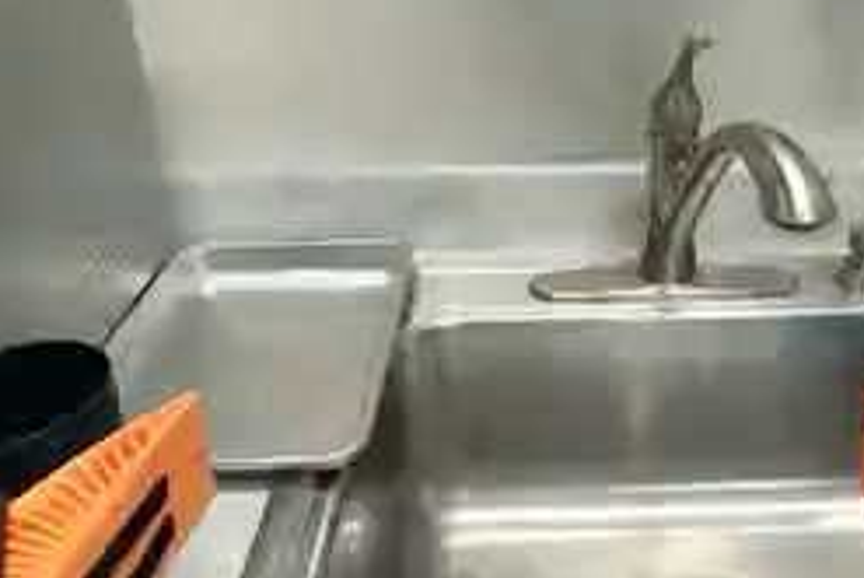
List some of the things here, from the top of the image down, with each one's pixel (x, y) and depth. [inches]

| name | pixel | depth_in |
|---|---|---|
| brushed metal faucet | [687, 169] | 27.8 |
| metal tray | [288, 348] | 28.4 |

